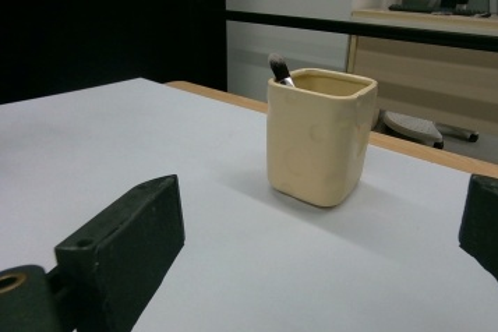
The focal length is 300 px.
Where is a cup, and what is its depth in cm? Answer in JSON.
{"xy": [321, 113], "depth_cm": 23.3}
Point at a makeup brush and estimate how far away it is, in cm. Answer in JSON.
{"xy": [278, 66], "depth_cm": 26.2}
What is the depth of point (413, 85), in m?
1.351
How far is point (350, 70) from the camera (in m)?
1.467
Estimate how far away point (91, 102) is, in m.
0.509
